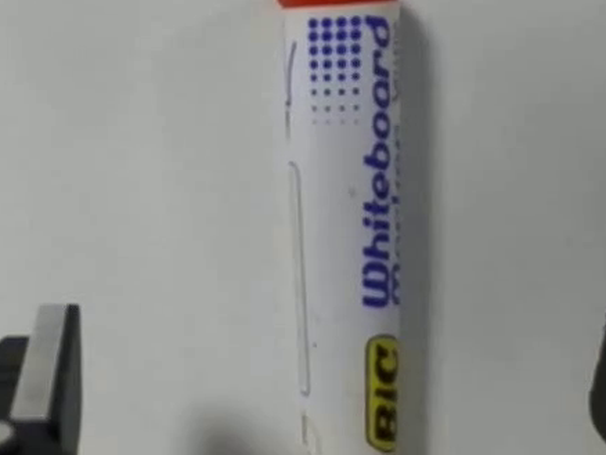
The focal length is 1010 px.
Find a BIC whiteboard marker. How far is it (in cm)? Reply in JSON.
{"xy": [349, 186], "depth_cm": 17.2}
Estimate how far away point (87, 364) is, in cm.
20.4
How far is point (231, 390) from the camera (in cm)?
20.4
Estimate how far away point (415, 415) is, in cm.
20.2
